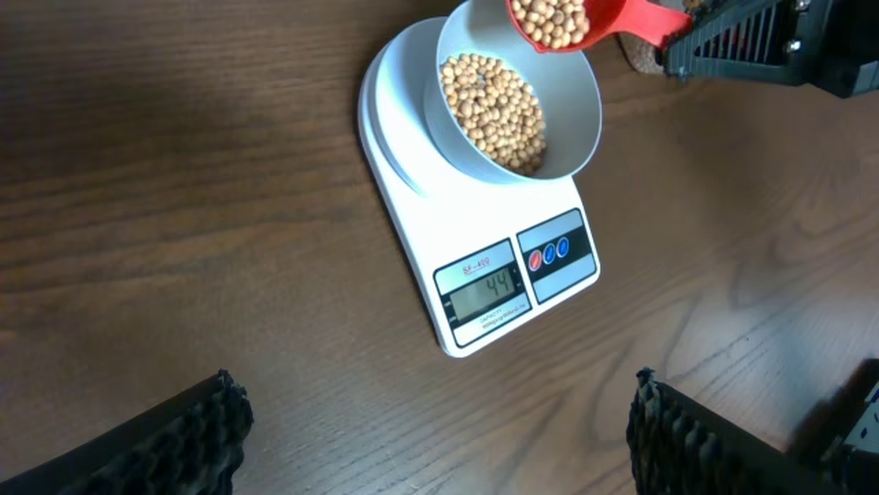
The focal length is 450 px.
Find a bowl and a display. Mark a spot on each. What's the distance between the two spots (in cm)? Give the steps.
Bowl: at (477, 33), depth ≈ 29.6 cm
Display: at (492, 288), depth ≈ 31.2 cm
Gap in the image plane ≈ 17.1 cm
Depth gap = 31.2 - 29.6 = 1.6 cm
Straight-line distance = √(gap in the image plane² + depth gap²) = √(17.1² + 1.6²) = 17.2 cm
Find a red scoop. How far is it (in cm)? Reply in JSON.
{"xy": [651, 22], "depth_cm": 23.5}
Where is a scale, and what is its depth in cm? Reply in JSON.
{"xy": [499, 246], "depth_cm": 31.7}
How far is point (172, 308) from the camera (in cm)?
24.3
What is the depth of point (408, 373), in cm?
29.5
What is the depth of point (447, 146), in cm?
27.1
